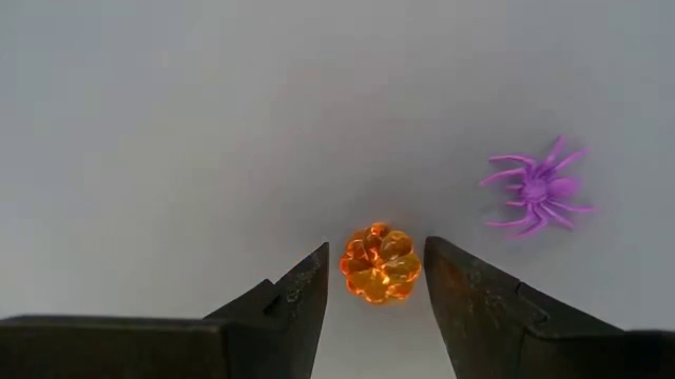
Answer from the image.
Prompt: Quick one: is the translucent orange pumpkin under 0.4 inches wide?
Response: no

Prompt: How far do you reckon the purple spider seen at (542, 190) is from the translucent orange pumpkin seen at (381, 266)? Use inches. Round it.
Response: approximately 2 inches

Prompt: Depth reading at the purple spider? Use inches. Round it.
Response: approximately 4 inches

